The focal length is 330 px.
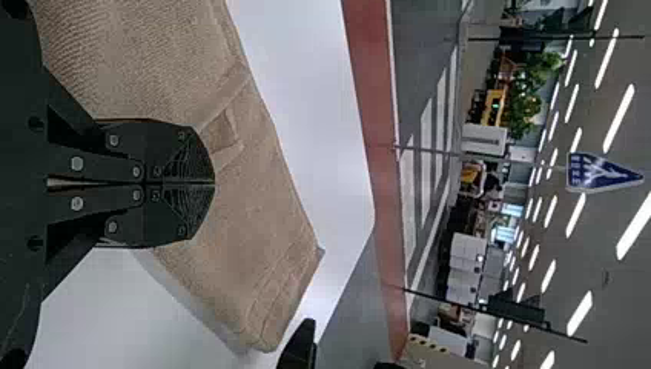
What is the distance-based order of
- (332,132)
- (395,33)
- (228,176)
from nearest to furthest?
(228,176)
(332,132)
(395,33)

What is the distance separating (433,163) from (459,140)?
2.04 meters

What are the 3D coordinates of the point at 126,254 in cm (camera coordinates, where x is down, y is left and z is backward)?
(5.2, 14.6, -24.3)

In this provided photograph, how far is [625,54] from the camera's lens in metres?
5.59

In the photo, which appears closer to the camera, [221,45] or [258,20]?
[221,45]

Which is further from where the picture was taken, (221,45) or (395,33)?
(395,33)

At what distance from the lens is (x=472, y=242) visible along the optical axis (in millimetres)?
7406

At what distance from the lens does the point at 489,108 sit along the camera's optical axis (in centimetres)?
800.1

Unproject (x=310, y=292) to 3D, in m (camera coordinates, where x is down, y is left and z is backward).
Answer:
(0.170, 0.023, -0.516)

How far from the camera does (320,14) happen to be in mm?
400

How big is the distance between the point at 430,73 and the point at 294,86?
451.3 centimetres

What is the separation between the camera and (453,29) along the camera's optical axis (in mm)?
5332

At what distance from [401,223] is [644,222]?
281.0 cm

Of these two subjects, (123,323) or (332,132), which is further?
(332,132)

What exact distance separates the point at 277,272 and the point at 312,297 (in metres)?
0.15

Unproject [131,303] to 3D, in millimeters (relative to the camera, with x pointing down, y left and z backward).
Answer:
(92, 149, -253)

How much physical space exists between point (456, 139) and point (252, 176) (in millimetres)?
7474

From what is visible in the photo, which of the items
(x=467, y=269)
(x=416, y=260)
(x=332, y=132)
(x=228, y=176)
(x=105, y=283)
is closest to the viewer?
(x=105, y=283)

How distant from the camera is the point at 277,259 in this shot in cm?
39.0

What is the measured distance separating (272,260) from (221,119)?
0.590 feet

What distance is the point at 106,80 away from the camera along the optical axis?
193 millimetres

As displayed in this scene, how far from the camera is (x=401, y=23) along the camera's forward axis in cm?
322.1

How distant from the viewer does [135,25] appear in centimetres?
20.1
